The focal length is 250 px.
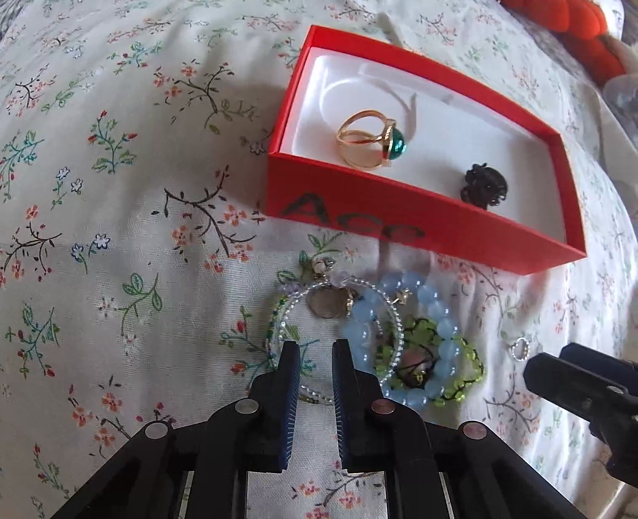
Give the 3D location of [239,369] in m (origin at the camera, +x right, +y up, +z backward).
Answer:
(-0.037, -0.046, -0.124)

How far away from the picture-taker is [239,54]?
0.520 ft

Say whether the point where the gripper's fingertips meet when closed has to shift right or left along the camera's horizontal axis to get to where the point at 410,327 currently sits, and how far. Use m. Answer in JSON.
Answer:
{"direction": "right", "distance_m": 0.049}

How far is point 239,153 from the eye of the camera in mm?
144

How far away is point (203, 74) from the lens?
0.487 feet

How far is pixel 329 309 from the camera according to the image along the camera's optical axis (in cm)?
14.1

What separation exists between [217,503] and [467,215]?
127 millimetres

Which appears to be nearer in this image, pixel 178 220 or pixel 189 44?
pixel 178 220

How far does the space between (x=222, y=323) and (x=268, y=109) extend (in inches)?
4.94

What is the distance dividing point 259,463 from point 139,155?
155 mm

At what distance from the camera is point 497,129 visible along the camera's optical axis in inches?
5.71

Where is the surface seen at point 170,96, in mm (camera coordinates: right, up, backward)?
(-93, 107, -140)

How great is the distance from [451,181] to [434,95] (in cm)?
5.7

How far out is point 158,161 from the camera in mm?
131

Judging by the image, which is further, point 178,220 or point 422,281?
point 422,281

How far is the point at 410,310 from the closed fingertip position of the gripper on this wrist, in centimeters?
5.4

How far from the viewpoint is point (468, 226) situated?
0.386 ft

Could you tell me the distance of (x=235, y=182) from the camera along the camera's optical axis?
14.1cm

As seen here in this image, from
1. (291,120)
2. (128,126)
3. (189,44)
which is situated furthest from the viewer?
(189,44)

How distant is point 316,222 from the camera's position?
0.145 metres

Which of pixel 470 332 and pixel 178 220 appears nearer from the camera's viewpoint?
pixel 178 220

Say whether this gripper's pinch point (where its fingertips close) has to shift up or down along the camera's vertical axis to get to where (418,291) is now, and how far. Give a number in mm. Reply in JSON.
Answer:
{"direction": "up", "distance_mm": 22}

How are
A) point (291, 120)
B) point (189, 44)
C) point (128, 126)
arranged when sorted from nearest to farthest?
point (291, 120), point (128, 126), point (189, 44)

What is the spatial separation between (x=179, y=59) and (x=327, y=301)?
0.628 ft

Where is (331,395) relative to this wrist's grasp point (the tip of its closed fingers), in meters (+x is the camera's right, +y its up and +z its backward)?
(0.006, -0.027, -0.001)

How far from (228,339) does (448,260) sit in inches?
5.05

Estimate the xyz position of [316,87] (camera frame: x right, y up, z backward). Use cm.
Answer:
(-0.2, 9.2, -12.7)
